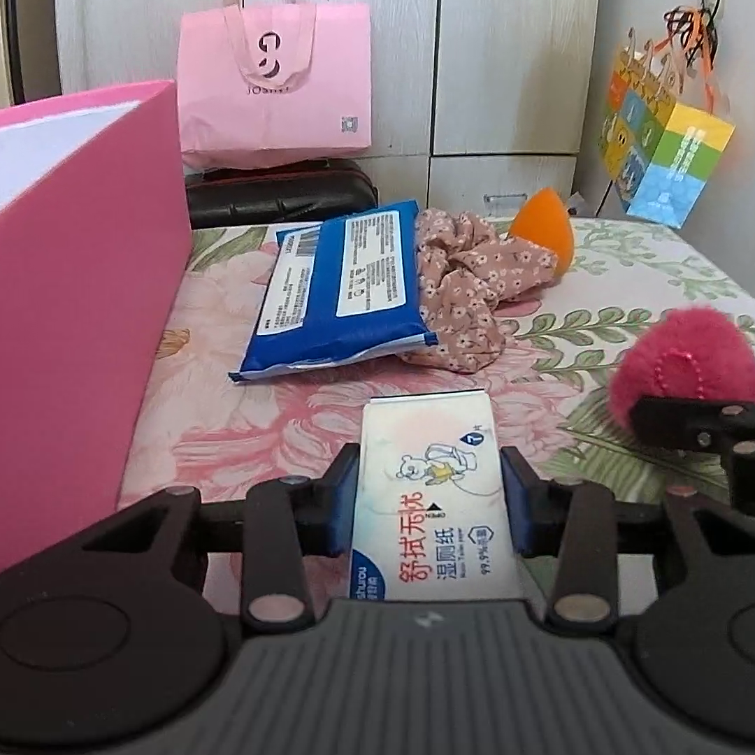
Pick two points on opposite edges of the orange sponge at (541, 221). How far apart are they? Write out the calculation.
Actual size ~ 3.7 cm
Edge pixels: (523, 205), (573, 249)
Apparent size = sqrt((573 - 523)**2 + (249 - 205)**2) = 67 px
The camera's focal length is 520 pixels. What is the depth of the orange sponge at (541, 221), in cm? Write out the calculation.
Depth = focal length * actual size / apparent size = 520 * 3.7 / 67 = 28.7 cm
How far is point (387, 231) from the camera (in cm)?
26.7
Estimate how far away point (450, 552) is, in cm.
12.0
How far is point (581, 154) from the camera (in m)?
1.08
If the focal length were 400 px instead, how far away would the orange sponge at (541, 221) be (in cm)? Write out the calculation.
Depth = focal length * actual size / apparent size = 400 * 3.7 / 67 = 22.1 cm
